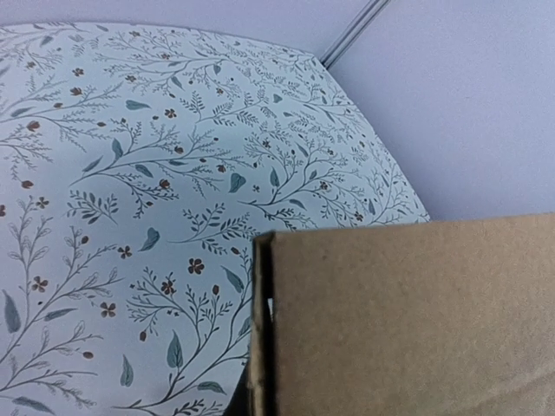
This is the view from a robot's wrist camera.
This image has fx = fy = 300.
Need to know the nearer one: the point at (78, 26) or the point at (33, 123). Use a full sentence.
Weighing the point at (78, 26) against the point at (33, 123) for camera distance, the nearer is the point at (33, 123).
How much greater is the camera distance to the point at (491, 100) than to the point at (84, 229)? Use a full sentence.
With the point at (84, 229) set to zero depth, the point at (491, 100) sits at 27.7 centimeters.
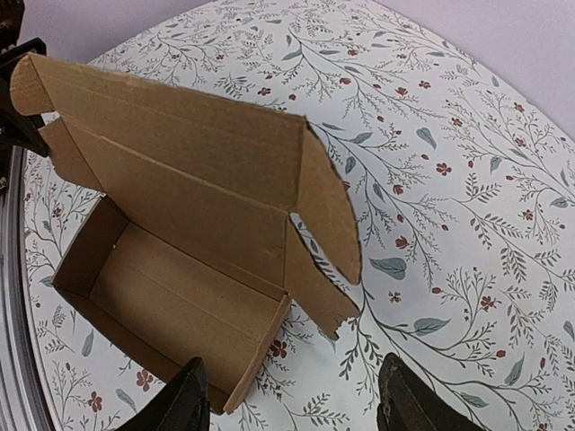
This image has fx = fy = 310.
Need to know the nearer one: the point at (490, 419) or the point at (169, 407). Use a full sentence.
Weighing the point at (490, 419) against the point at (169, 407) for camera distance, the nearer is the point at (169, 407).
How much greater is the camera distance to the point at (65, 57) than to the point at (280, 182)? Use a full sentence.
With the point at (280, 182) set to zero depth, the point at (65, 57) sits at 38.2 centimeters.
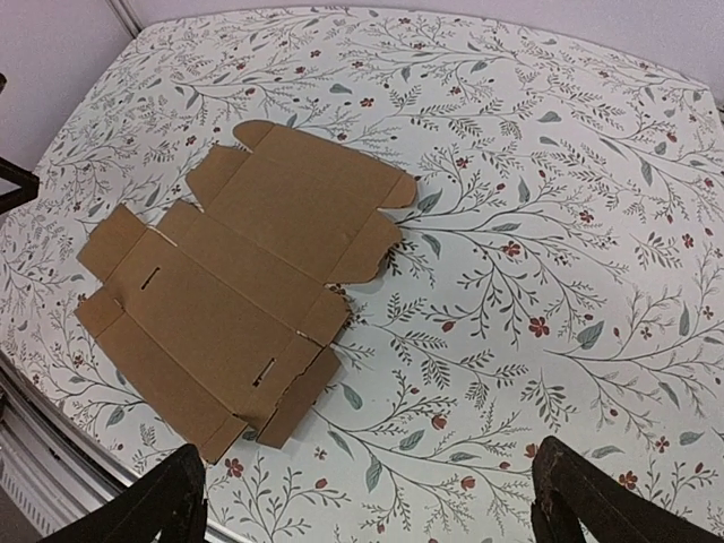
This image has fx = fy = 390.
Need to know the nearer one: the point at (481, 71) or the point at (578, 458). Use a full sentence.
Weighing the point at (481, 71) against the point at (578, 458) for camera distance, the nearer is the point at (578, 458).
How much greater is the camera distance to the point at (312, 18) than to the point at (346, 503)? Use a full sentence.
With the point at (346, 503) set to zero depth, the point at (312, 18) sits at 26.3 centimeters.
